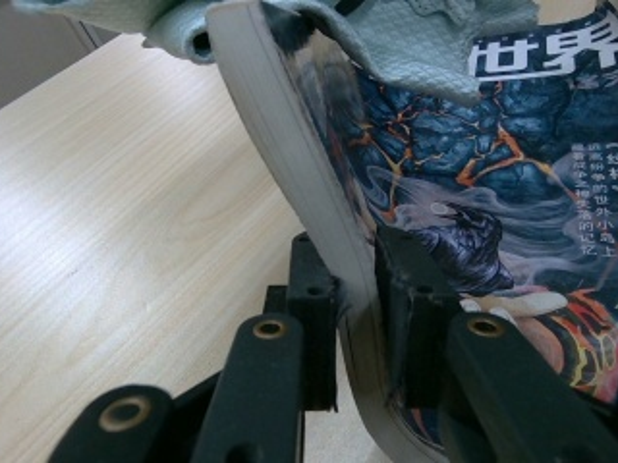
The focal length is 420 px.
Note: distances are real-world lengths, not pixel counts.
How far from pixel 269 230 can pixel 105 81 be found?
299 mm

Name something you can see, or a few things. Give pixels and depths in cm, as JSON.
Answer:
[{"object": "cloth", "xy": [412, 37], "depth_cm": 12.2}, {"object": "book", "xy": [528, 211], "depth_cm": 16.7}]

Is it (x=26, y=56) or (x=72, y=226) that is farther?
(x=26, y=56)

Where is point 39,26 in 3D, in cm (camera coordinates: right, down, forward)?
(-101.4, -77.5, 159.2)

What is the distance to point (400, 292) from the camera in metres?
0.078

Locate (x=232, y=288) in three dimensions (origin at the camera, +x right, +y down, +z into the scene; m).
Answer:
(-0.035, 0.027, 0.196)

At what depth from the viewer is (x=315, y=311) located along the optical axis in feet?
0.251

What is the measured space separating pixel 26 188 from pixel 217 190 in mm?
165

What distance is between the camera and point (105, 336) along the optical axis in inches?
7.76

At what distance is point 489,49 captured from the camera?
0.233m

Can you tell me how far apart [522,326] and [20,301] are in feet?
0.800

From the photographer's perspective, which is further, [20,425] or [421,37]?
[20,425]

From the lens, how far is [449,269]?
15.1 centimetres

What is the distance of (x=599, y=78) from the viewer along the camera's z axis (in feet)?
0.654

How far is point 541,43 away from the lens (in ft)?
0.737

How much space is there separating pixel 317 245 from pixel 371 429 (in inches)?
1.73

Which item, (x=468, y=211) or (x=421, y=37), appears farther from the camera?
(x=468, y=211)

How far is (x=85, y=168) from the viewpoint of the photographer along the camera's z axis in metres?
0.306
